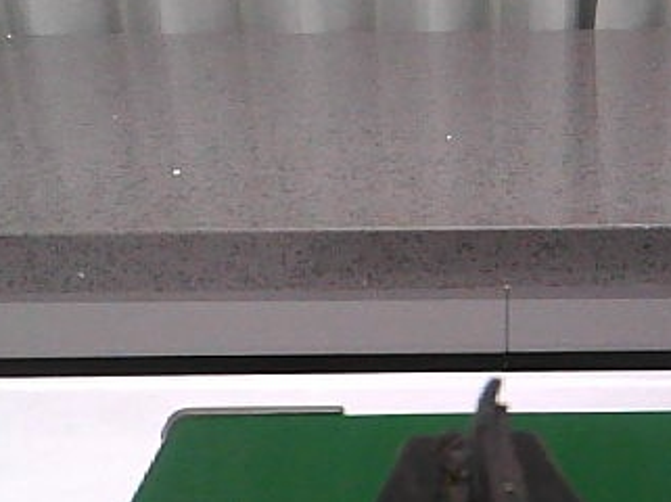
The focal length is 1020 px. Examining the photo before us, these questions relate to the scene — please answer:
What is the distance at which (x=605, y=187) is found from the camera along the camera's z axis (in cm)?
63.3

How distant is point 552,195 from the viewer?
626 millimetres

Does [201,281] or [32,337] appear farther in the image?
[32,337]

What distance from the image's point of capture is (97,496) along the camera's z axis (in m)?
0.534

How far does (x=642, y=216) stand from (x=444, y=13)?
0.635 metres

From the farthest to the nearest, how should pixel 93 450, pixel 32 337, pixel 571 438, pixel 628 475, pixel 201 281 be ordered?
pixel 32 337, pixel 201 281, pixel 93 450, pixel 571 438, pixel 628 475

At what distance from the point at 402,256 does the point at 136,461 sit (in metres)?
0.182

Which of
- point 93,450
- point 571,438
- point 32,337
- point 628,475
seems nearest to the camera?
point 628,475

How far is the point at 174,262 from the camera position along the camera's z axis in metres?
0.615

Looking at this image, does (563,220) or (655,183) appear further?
(655,183)

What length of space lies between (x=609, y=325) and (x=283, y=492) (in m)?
0.277

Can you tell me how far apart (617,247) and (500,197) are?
3.36 inches

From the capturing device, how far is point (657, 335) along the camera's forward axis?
0.609m

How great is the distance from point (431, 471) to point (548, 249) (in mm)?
489

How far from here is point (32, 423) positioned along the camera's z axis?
0.607 m

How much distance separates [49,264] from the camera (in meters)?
0.626

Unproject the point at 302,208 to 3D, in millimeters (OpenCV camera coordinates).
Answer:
(-20, -26, 633)

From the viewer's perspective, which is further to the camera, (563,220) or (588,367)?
(588,367)

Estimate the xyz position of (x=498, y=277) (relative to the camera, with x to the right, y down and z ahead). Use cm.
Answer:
(9.5, 1.5, 59.2)

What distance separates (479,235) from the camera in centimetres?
58.3

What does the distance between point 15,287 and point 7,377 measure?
63mm

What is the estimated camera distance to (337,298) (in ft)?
2.013

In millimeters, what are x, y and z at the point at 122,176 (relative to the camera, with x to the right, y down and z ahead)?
(-141, -49, 712)
